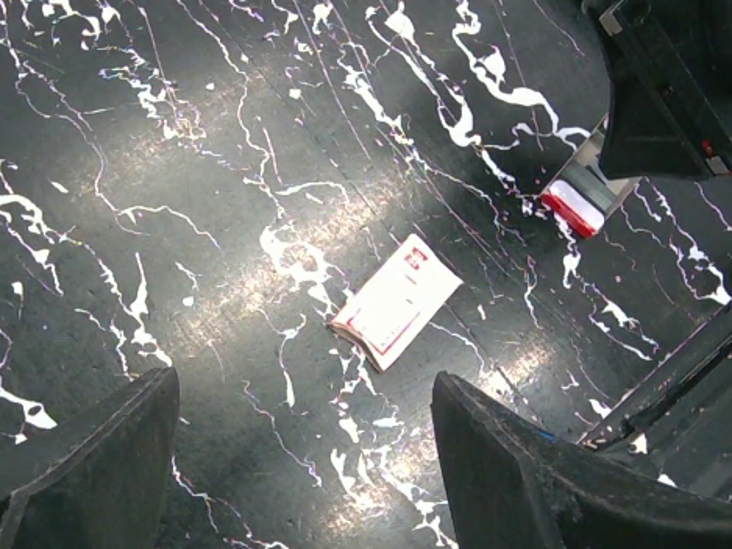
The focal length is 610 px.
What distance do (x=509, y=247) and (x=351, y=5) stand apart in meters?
0.174

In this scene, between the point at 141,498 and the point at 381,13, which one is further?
the point at 381,13

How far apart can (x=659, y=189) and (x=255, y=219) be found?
0.808 ft

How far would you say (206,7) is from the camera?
14.30 inches

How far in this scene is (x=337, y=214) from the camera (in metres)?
0.351

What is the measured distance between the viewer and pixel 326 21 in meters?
0.375

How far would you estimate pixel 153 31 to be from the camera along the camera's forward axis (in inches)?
13.94

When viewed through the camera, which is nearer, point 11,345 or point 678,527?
point 678,527

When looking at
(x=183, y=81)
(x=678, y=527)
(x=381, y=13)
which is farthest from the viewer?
(x=381, y=13)

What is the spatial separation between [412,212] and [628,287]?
135mm

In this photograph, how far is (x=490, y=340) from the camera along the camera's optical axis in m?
0.351

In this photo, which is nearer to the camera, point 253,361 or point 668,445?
point 253,361

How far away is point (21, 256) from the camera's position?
12.35 inches

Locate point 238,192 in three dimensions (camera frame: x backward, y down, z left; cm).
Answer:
(-34.3, -4.6, 7.2)

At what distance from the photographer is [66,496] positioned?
7.7 cm

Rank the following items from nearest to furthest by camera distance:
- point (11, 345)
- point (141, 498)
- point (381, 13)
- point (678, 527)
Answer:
point (678, 527) → point (141, 498) → point (11, 345) → point (381, 13)

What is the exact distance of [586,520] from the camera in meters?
0.069

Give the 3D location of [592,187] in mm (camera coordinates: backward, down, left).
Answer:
(-375, -50, -132)

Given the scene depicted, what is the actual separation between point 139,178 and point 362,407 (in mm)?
177

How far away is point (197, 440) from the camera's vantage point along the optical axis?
0.311m

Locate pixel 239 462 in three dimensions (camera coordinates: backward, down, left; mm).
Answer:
(-312, 99, 66)

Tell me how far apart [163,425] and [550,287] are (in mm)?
280

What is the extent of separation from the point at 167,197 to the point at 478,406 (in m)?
0.263
